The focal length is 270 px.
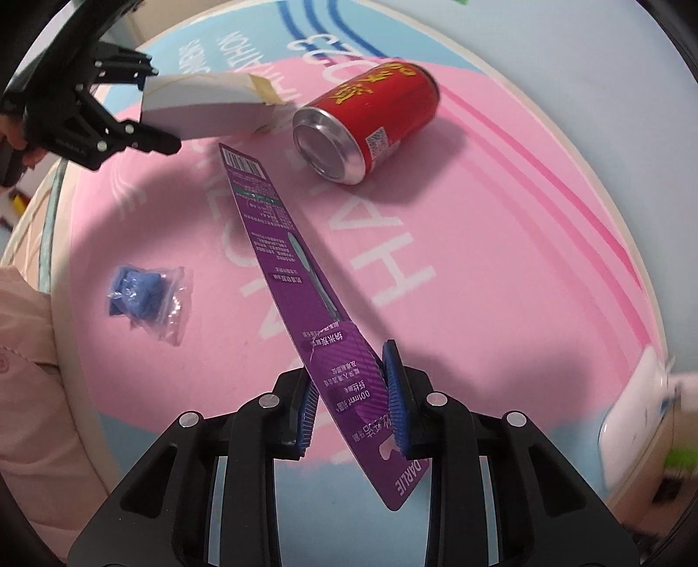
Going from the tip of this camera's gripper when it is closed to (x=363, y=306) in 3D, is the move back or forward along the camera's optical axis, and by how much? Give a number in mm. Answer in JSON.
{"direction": "forward", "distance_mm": 39}

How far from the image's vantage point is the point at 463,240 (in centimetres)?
18.2

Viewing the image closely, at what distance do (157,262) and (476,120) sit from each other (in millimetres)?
326

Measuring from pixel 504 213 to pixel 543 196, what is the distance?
0.062 m

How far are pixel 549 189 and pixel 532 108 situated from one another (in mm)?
149

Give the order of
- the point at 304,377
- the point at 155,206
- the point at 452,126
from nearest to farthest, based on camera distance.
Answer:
the point at 304,377, the point at 155,206, the point at 452,126

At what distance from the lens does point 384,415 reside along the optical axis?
98 mm

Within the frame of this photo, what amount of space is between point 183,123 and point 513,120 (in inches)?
12.75

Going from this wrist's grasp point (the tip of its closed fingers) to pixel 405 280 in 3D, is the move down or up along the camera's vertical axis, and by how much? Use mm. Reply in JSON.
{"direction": "up", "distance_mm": 39}

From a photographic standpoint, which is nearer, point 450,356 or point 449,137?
point 450,356

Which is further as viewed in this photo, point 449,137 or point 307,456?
point 449,137

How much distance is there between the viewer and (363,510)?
0.431 feet

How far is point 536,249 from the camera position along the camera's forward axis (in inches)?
7.18

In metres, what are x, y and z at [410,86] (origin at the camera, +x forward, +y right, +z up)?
(0.144, 0.039, 0.136)

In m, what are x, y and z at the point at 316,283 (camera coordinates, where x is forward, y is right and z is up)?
(0.123, -0.017, 0.001)

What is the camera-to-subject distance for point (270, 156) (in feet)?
0.650

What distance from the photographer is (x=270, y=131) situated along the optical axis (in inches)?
8.08

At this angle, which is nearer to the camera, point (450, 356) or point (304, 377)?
point (304, 377)

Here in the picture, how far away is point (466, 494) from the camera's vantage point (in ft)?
0.131

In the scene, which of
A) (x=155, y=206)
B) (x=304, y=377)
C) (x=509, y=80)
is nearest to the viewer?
(x=304, y=377)

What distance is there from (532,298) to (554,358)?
2.05 inches

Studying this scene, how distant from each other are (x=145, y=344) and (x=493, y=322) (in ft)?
0.845

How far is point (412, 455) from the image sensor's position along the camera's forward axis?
0.064 m

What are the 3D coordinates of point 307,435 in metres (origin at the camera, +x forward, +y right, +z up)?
(0.075, -0.015, -0.049)

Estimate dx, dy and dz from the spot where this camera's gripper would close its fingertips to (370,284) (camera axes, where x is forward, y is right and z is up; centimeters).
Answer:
(4.3, 1.0, 3.7)

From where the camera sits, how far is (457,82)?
0.772ft

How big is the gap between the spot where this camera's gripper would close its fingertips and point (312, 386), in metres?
0.040
